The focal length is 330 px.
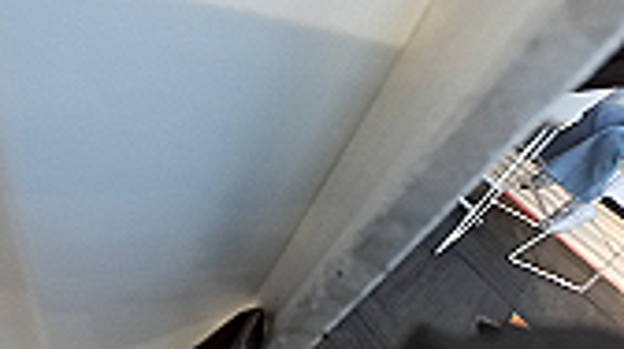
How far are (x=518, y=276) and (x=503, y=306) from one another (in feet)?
1.001

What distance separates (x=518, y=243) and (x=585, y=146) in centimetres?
73.4

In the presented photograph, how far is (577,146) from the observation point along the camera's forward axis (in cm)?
159.9

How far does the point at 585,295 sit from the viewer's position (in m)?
1.922

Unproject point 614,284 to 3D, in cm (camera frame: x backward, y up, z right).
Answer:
(-212.1, -64.4, 197.3)

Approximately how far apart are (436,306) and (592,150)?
3.494 feet

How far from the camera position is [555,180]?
1.667m

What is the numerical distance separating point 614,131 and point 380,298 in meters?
1.326

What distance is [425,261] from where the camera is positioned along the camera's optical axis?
1643mm

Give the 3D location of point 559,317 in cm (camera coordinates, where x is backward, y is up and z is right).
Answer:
(-169.6, -68.6, 129.0)

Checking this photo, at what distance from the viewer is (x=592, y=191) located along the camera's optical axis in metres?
1.633

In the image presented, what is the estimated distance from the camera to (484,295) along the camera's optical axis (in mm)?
1628

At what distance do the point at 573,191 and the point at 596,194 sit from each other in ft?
0.285

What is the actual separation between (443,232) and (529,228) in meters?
0.853

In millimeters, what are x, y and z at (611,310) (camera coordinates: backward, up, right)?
(-1908, -730, 1753)

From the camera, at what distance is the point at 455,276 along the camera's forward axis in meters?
1.640

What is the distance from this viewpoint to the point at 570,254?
2184mm

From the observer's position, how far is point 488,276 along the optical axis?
5.687ft
